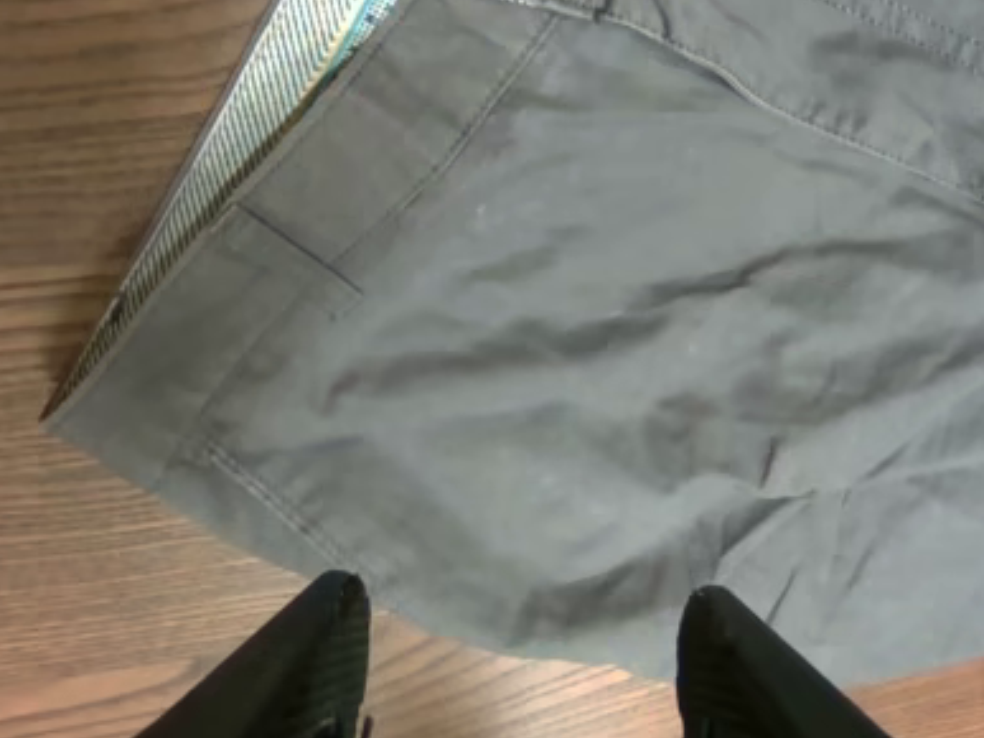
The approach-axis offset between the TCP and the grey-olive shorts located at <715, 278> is 20 centimetres.
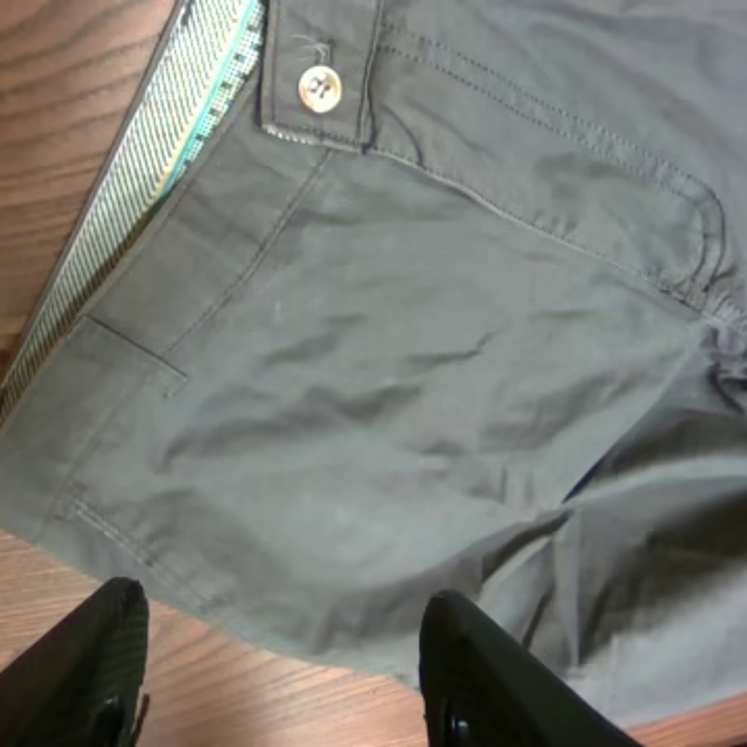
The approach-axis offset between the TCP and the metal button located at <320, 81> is 18 centimetres.
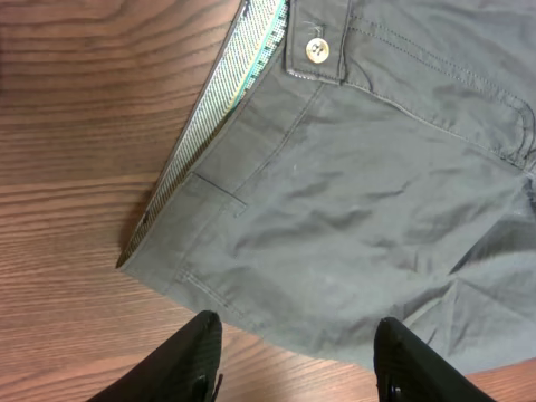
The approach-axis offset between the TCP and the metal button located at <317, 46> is 19 centimetres.
